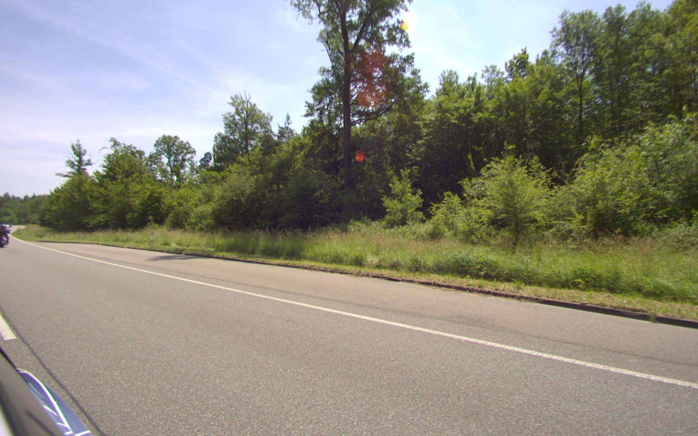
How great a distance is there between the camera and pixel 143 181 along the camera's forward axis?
4714 centimetres

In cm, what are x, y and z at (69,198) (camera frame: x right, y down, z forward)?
(-3754, -250, 4947)

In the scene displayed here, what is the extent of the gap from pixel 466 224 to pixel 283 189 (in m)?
14.6

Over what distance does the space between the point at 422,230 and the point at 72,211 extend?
168 ft

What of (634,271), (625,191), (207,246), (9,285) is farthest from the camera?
(207,246)

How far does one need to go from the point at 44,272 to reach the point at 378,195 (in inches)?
697

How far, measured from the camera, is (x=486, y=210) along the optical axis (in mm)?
18030

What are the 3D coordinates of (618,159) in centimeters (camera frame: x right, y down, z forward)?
(1126, -235, 1555)

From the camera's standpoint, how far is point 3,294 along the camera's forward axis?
26.6 ft

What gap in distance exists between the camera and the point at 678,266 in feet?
27.3

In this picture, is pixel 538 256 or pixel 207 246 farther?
pixel 207 246

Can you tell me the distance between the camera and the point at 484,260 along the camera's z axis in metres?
11.0

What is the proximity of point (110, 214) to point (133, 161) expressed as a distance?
922 centimetres

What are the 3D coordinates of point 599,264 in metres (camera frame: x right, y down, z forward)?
(6.21, 1.12, 9.22)

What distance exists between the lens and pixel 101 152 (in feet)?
157

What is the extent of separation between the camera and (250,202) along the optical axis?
29.0 m

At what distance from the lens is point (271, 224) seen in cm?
2537

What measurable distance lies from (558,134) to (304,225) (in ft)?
69.8

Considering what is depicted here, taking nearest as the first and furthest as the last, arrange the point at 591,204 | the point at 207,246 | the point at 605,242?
the point at 605,242 < the point at 591,204 < the point at 207,246

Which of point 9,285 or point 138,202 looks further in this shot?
point 138,202

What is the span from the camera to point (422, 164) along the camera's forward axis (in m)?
29.9

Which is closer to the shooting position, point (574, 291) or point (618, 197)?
point (574, 291)

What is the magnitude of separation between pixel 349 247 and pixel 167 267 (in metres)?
7.28
